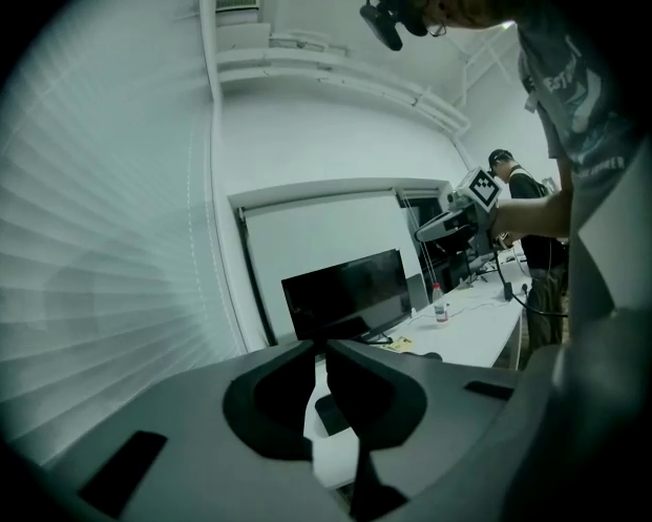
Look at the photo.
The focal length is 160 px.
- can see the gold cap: false
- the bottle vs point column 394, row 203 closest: the bottle
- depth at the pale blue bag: no pale blue bag in view
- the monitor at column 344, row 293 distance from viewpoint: 27.2 in
